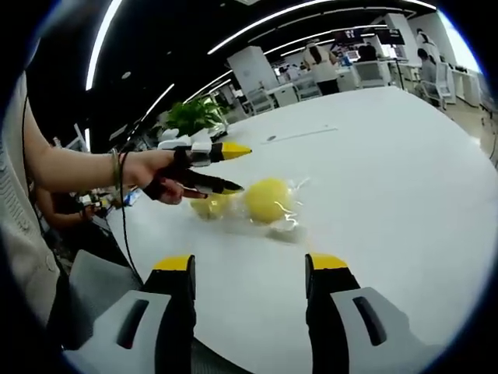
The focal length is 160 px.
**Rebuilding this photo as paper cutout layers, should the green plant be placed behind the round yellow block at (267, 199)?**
Yes

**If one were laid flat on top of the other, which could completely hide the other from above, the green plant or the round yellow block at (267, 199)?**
The green plant

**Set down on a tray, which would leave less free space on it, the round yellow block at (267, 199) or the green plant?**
The green plant

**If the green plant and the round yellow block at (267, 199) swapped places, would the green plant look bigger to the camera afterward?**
Yes

